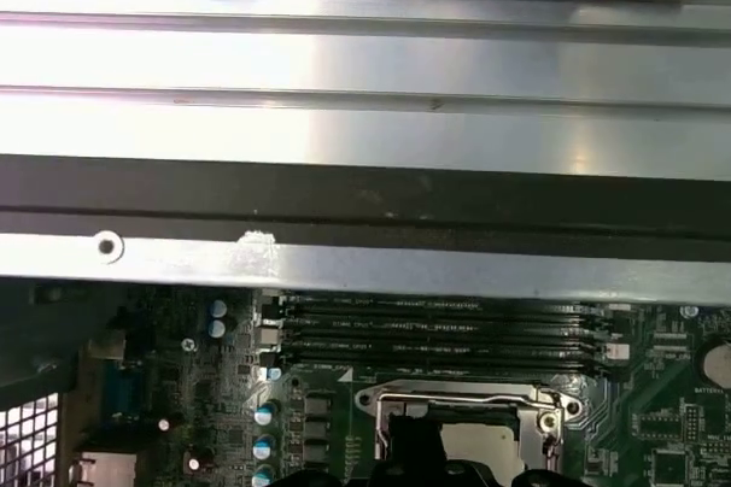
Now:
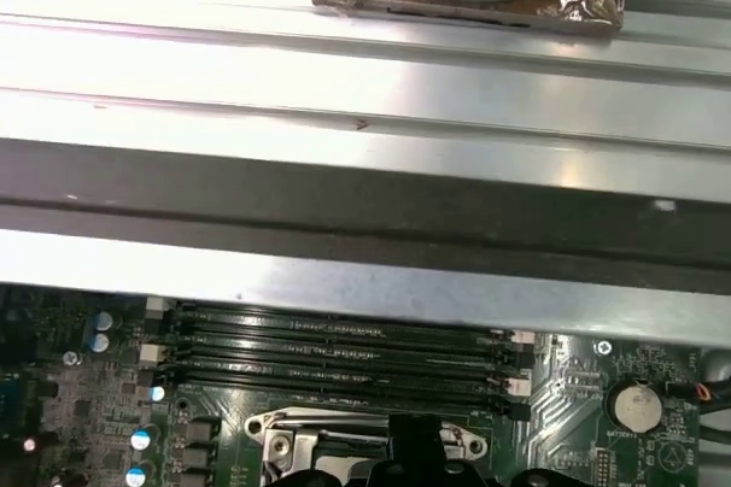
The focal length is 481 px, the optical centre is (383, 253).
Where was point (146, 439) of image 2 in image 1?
[268, 415]
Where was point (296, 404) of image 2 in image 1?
[402, 377]
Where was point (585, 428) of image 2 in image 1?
[674, 386]
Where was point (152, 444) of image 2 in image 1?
[272, 419]
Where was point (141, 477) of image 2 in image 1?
[267, 450]
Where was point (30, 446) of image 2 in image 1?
[164, 426]
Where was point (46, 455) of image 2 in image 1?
[174, 433]
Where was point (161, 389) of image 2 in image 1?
[278, 369]
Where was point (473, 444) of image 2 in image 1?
[570, 405]
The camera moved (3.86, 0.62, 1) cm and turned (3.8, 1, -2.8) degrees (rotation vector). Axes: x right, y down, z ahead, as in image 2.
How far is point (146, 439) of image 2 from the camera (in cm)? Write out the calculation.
Match in image 1: (268, 415)
Lens distortion: small
With the camera's turn undone = (268, 415) rotated by (-3.8, -1, 2.8) degrees = (247, 446)
Disparity in x = 247 − 146 = 101 px
Pixels from centre = 247 − 383 = -136 px
Depth = (focal length × move right − pixels from centre × move ahead) / disparity = (481 × 3.86 − (-136) × 1) / 101 = (1856.66 − (-136)) / 101 = 1992.66 / 101 = 19.7 cm
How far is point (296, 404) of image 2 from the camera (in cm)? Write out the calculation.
Match in image 1: (402, 377)
Lens distortion: small
With the camera's turn undone = (402, 377) rotated by (-3.8, -1, 2.8) degrees = (387, 412)
Disparity in x = 387 − 296 = 91 px
Pixels from centre = 387 − 383 = 4 px
Depth = (focal length × move right − pixels from centre × move ahead) / disparity = (481 × 3.86 − 4 × 1) / 91 = (1856.66 − 4) / 91 = 1852.66 / 91 = 20.4 cm
